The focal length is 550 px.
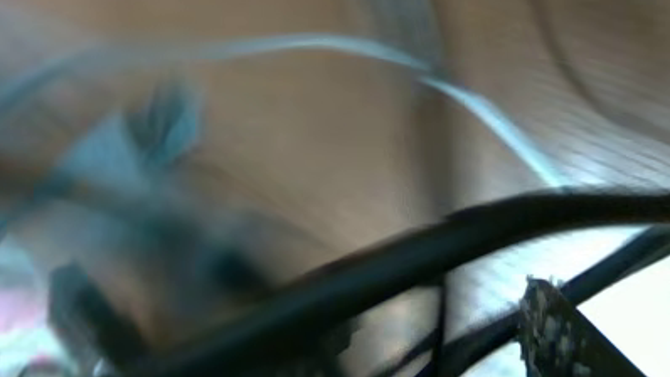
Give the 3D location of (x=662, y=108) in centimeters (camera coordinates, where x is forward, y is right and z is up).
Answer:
(16.6, 10.8, 2.6)

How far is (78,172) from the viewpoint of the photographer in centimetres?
50.5

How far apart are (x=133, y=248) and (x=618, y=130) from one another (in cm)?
38.4

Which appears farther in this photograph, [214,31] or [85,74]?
[85,74]

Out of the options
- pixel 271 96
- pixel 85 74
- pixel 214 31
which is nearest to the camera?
pixel 271 96

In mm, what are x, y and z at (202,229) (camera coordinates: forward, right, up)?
(381, -86, -27)

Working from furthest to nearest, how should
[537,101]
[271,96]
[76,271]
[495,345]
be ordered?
[76,271], [271,96], [495,345], [537,101]

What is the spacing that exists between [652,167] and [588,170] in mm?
22

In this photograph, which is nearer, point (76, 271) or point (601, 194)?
point (601, 194)

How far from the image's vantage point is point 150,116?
1.314 feet

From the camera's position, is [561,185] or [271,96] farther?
[271,96]

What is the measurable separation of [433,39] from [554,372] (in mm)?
175

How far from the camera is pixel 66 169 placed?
0.522 m

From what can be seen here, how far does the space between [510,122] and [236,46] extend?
17.5cm

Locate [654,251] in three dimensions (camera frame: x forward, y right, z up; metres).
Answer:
(0.178, 0.110, -0.022)

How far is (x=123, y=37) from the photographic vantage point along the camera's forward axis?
40.6 cm

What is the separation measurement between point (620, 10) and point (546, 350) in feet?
0.459

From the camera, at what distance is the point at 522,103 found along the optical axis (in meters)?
0.200

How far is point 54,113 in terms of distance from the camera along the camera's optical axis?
0.519 meters

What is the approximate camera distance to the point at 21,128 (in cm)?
58.3

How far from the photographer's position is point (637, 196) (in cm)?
17.8

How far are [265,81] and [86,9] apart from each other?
0.713 feet

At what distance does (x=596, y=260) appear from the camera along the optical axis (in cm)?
19.3
